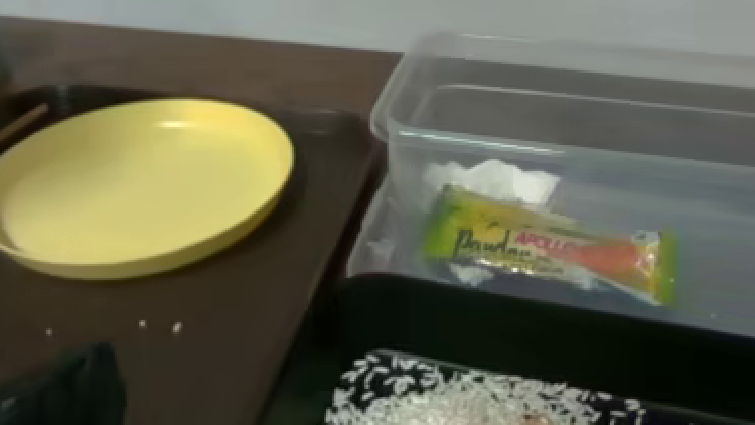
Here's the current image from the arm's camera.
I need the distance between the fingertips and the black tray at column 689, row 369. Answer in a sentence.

Measured at the fingertips, my distance to the black tray at column 689, row 369 is 0.219m.

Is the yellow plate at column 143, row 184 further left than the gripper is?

Yep.

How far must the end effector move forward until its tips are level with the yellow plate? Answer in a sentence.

To be level with the yellow plate, the gripper must still advance 0.301m.

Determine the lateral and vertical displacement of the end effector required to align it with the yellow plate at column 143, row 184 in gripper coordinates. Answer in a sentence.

In the end effector's frame, pointing the fingers straight at the yellow plate at column 143, row 184 calls for a shift of 0.187m to the left and 0.121m down.

